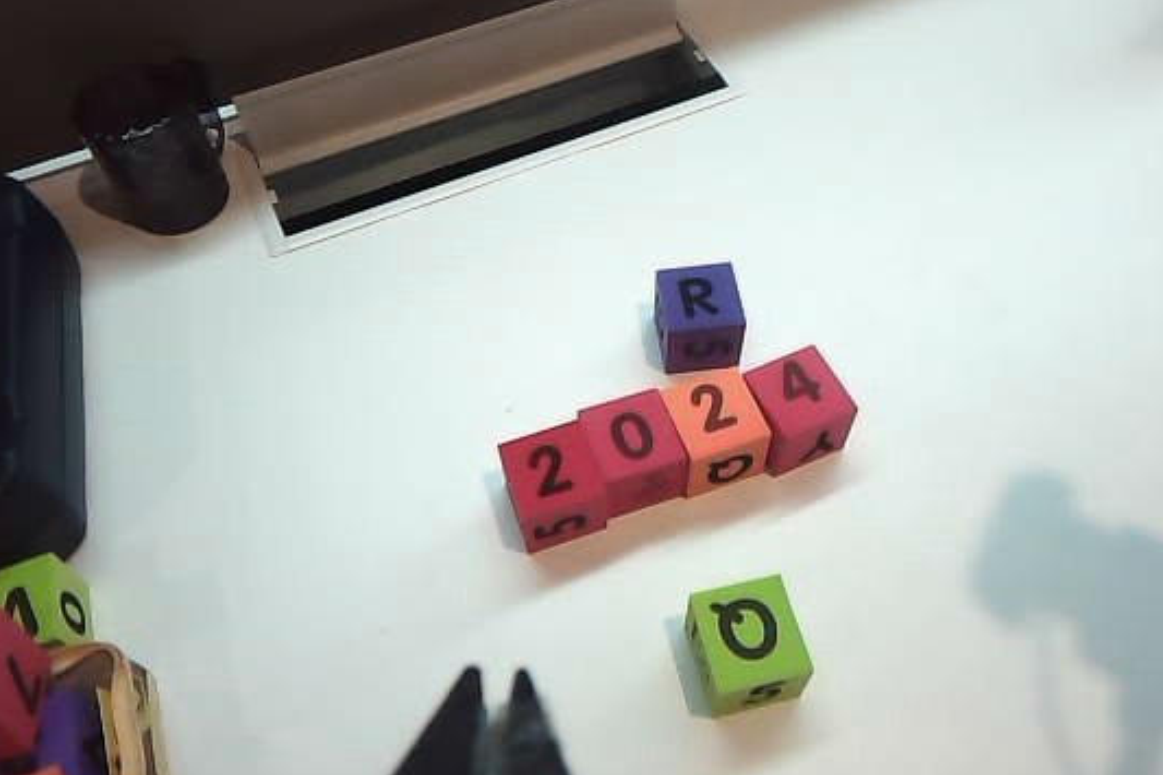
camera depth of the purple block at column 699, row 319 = 61.9 centimeters.
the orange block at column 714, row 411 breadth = 4.9 centimeters.
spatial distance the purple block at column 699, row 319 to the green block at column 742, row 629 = 19.4 centimeters.
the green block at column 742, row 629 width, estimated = 5.3 centimeters.
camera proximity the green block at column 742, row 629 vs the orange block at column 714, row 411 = The green block.
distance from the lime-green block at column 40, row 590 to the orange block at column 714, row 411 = 37.8 centimeters.
